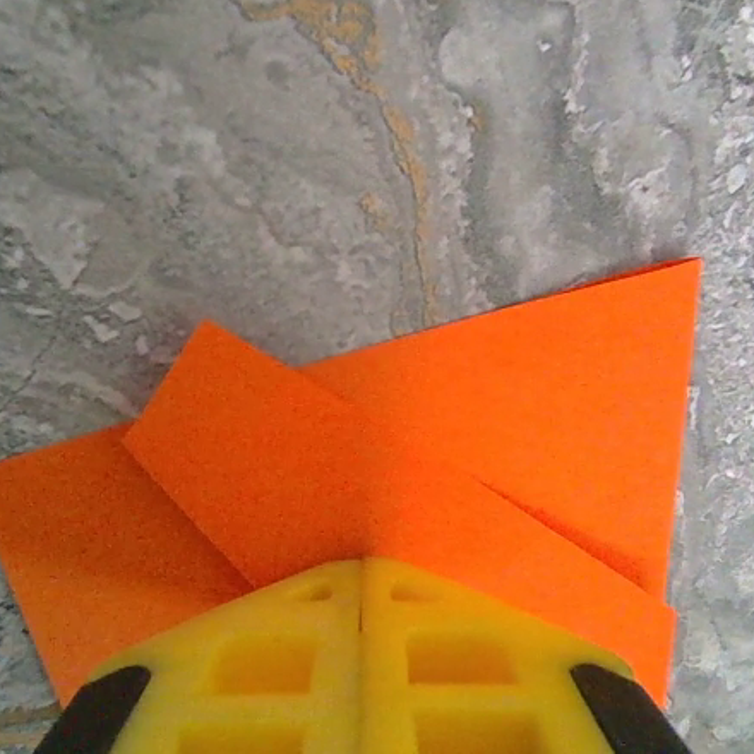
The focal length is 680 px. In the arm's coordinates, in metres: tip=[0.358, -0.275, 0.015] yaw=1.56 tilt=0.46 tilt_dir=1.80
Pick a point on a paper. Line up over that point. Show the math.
Paper: at (475, 429)
Spot straight below the gripper: (354, 594)
Gap right in the image ≈ 0.019 m
Gap up in the image ≈ 0.021 m
Image right, in the arm's axes = (cos(yaw), sin(yaw)) = (cos(1.56), sin(1.56)) = (0.011, 1.000)
Image up, in the arm's axes = (-sin(yaw), cos(yaw)) = (-1.000, 0.011)
Move = gap right × image right + gap up × image up = 0.019 × (0.011, 1.000) + 0.021 × (-1.000, 0.011) = (-0.021, 0.019) m
Target = tip + move = (0.358, -0.275) + (-0.021, 0.019) = (0.337, -0.256) m
Length of the move = √((-0.021)² + 0.019²) = 0.028 m
Lined up before moving (within 0.02 m)? 0.028 ≥ 0.02, so no
